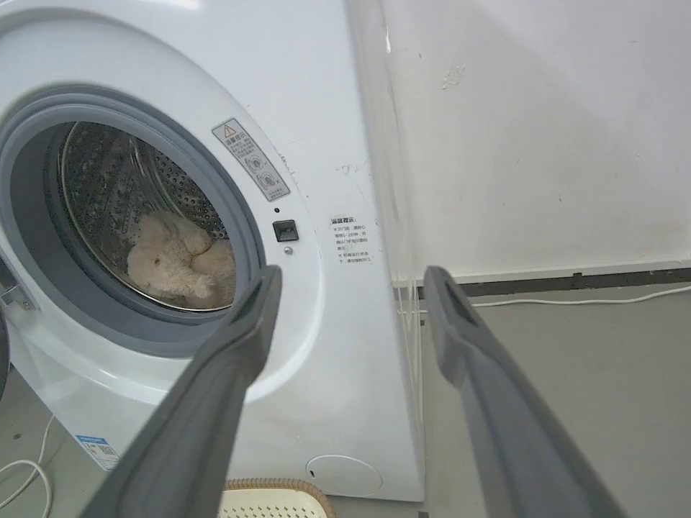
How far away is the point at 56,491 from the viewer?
0.67m

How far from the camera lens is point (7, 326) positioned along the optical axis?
1.581ft

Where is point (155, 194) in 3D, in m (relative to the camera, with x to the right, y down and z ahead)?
(-0.330, -0.112, 0.603)

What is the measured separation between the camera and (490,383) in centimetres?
7.4

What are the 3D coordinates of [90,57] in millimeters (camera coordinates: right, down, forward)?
(-222, -176, 294)

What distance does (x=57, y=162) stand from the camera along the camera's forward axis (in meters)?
0.44

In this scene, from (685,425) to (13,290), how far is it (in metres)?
1.03

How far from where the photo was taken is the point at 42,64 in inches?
12.02

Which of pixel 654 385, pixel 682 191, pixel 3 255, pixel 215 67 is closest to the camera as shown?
pixel 215 67

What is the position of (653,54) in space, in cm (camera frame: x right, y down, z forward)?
(57.1, -38.0, 62.5)

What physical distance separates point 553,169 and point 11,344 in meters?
1.03

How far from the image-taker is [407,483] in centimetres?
50.0

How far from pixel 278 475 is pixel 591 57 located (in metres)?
0.92

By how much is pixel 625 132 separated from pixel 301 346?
0.77 m

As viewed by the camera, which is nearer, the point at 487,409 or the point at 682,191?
the point at 487,409

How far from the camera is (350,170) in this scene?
0.942 feet

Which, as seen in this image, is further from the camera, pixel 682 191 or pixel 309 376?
pixel 682 191

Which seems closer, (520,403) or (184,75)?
(520,403)

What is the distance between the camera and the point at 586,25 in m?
0.62

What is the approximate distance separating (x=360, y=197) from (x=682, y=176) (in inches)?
32.48

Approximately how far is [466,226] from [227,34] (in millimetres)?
716

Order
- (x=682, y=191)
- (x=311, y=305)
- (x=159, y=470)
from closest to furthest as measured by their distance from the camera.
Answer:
1. (x=159, y=470)
2. (x=311, y=305)
3. (x=682, y=191)

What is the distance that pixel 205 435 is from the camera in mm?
61
